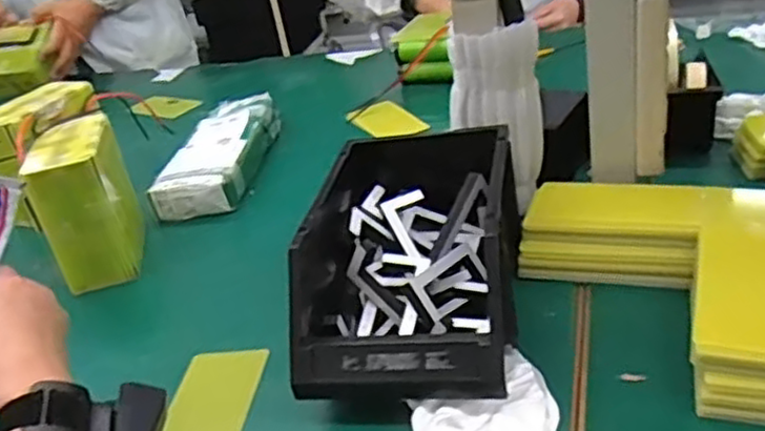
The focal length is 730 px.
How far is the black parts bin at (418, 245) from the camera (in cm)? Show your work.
Endpoints: (404, 136), (404, 398)
True span ≈ 22.6 cm
Span in the image = 398 − 136 = 262 px
Depth = focal length × true span / span in the image = 730 × 22.6 / 262 = 63.0 cm
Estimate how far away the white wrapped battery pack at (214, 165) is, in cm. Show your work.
Endpoints: (268, 92), (167, 222)
True span ≈ 22.3 cm
Span in the image = √((268 − 167)² + (222 − 92)²) = 165 px
Depth = focal length × true span / span in the image = 730 × 22.3 / 165 = 98.7 cm
